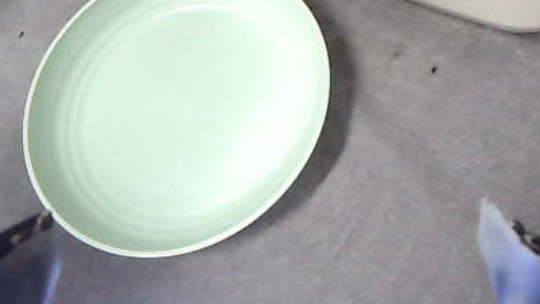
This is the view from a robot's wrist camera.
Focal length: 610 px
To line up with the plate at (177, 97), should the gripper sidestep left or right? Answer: Left.
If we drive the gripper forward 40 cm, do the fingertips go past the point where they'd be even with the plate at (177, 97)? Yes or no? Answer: Yes.
